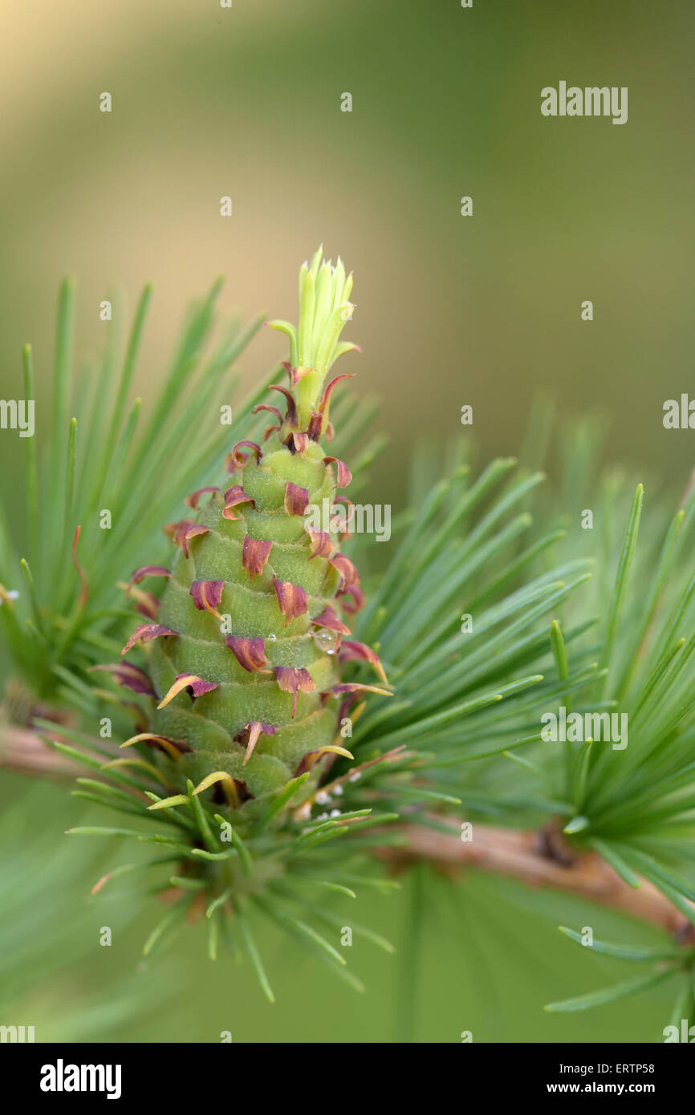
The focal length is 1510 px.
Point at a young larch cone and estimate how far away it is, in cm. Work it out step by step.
Location: (260, 592)
Endpoints: (220, 797), (318, 253)
Span in the image = √((318 − 220)² + (797 − 253)²) = 553 px
Real span ≈ 3.9 cm
Distance = focal length × real span / span in the image = 1510 × 3.9 / 553 = 10.6 cm
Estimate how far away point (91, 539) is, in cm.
12.7
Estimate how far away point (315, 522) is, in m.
0.11
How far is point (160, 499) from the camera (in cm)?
12.8
